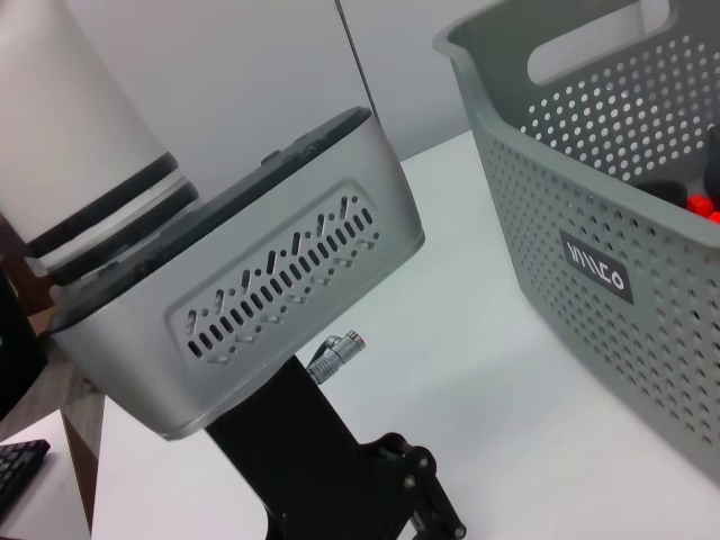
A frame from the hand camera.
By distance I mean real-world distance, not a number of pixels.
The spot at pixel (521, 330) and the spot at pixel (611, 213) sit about 185 millimetres from each other.
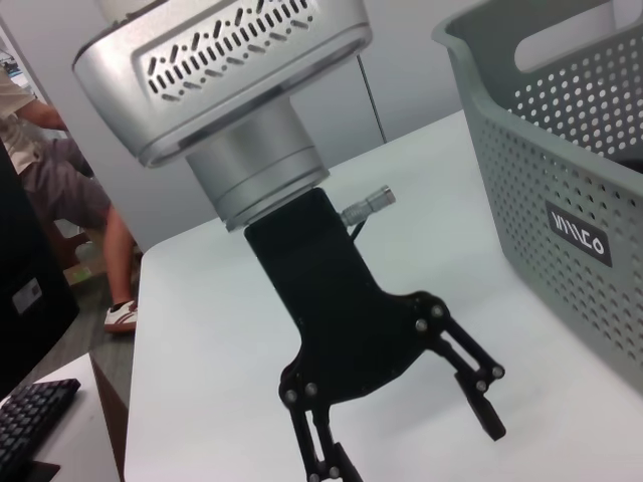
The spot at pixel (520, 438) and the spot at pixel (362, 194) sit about 379 millimetres from each other.
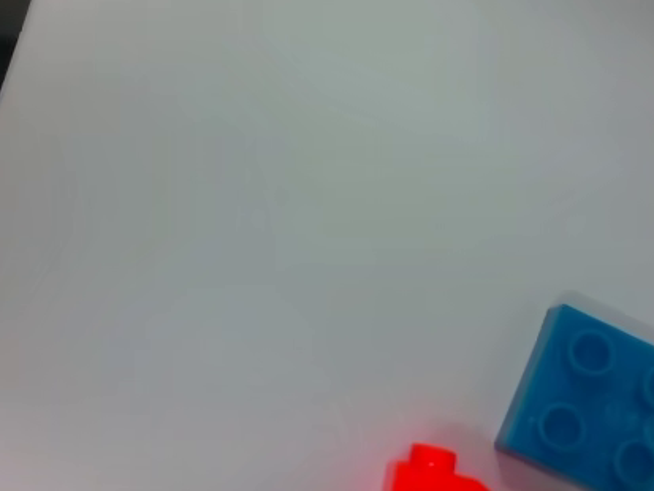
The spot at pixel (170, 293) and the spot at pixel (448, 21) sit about 86 millimetres from each other.
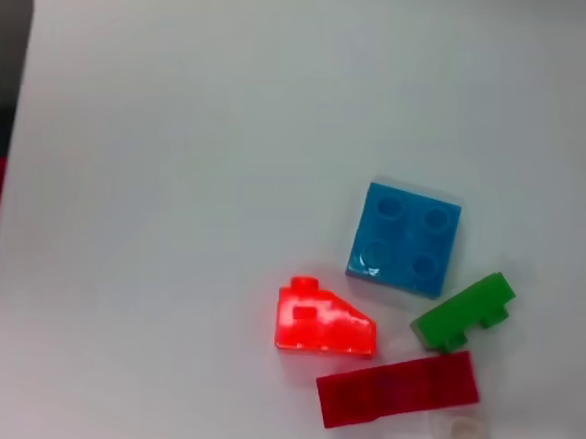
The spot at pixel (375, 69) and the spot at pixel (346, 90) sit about 13 millimetres from each other.
